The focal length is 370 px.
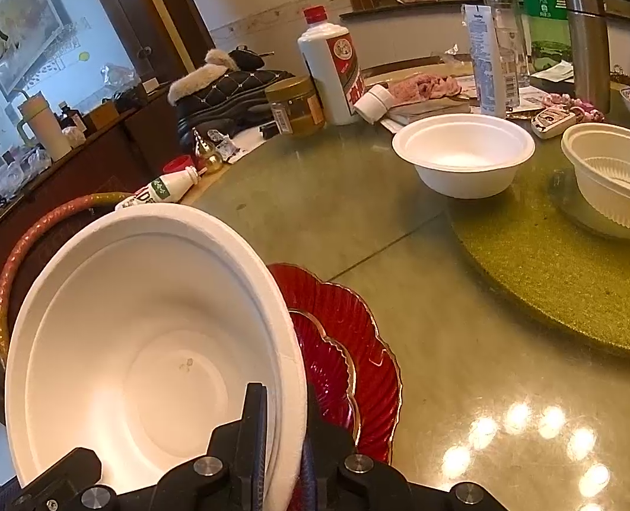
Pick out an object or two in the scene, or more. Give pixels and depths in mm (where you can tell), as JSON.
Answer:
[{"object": "white foam bowl", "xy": [146, 342], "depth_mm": 159}, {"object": "round table", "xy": [472, 366], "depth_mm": 220}, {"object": "green turntable", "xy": [591, 295]}, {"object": "jar", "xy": [294, 108], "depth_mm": 498}]

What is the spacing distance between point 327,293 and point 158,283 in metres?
0.090

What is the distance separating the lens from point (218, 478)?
0.220 ft

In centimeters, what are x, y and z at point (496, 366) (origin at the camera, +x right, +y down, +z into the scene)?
(12.3, 6.9, 21.4)

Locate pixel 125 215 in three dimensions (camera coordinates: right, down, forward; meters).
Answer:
(-0.074, -0.018, 0.130)

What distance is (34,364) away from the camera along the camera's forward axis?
132mm

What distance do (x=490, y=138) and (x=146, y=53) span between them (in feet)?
5.341

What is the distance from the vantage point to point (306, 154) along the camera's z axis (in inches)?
20.25

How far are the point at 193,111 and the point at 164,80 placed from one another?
1090 mm

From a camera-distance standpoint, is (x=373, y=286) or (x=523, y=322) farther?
(x=373, y=286)

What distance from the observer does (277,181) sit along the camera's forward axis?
47.5 cm

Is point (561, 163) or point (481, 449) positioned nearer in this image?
point (481, 449)

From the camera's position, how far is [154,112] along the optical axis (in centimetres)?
131.8

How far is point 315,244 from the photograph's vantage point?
359mm

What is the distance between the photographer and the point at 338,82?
18.94 inches

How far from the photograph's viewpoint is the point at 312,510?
0.064 meters

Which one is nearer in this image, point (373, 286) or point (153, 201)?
point (373, 286)

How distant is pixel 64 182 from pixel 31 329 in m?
1.147
